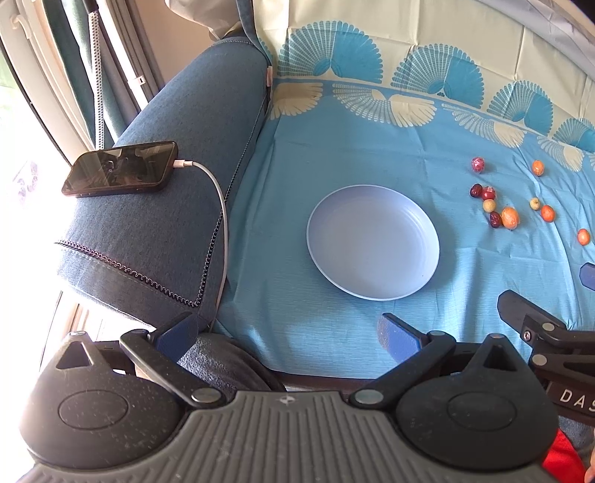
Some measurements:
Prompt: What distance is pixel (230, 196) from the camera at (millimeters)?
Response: 431 mm

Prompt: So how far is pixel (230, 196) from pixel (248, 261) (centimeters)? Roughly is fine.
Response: 12 cm

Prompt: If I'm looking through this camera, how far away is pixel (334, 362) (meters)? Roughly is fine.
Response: 0.33 m

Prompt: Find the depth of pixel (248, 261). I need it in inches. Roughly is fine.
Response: 15 in

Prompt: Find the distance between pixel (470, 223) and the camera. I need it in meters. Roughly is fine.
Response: 0.42 m

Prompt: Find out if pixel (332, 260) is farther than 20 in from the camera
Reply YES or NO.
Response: NO

